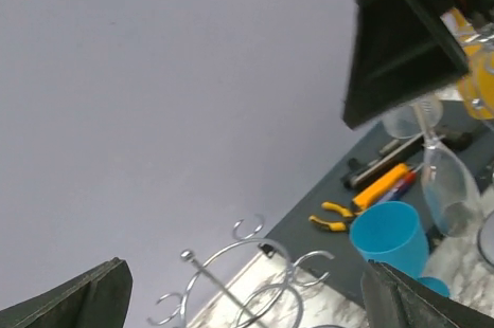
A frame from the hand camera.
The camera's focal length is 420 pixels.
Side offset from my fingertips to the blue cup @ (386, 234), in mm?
It comes to 168 mm to the right.
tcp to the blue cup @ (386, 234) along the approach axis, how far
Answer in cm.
Still 25.4 cm.
